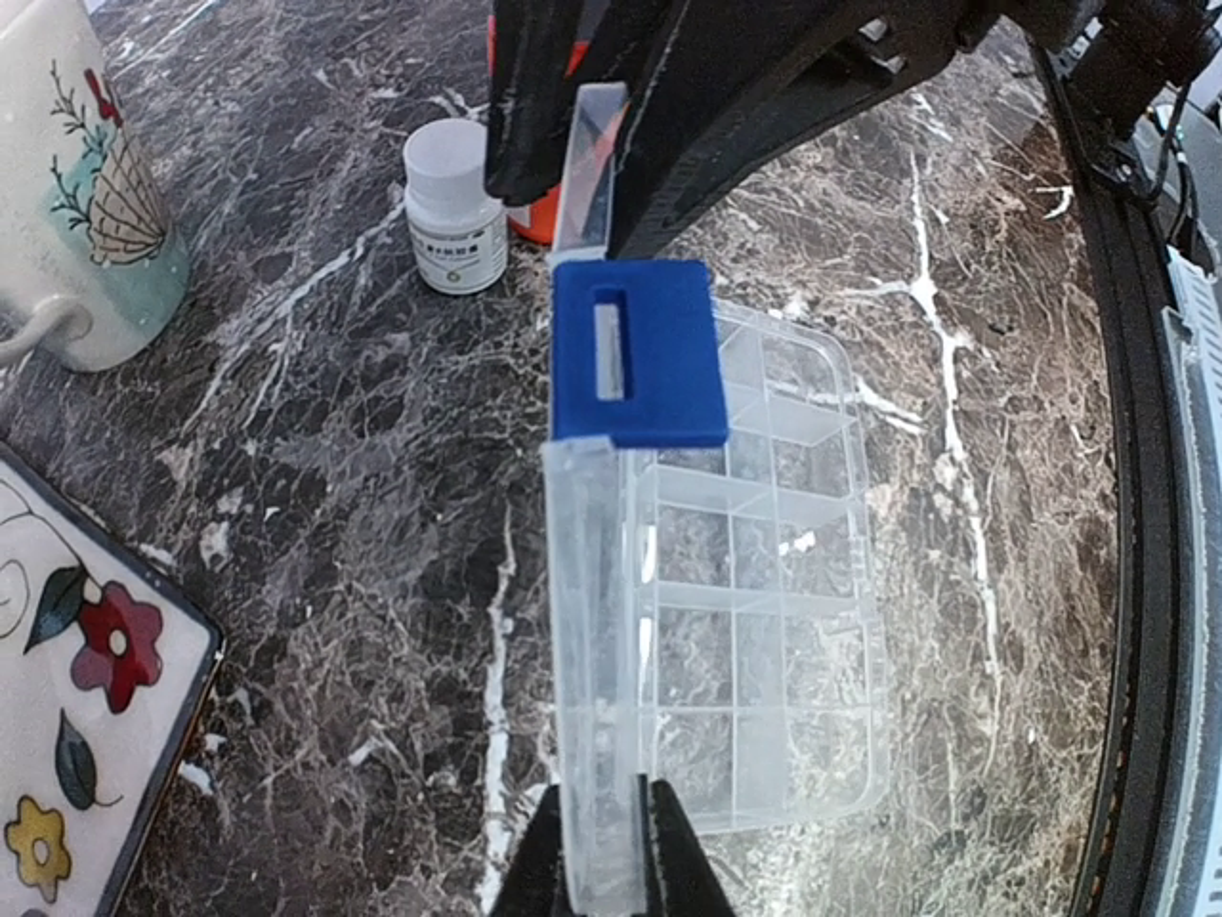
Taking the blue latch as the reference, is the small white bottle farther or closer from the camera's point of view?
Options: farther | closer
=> farther
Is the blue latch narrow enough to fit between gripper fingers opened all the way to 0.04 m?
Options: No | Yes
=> Yes
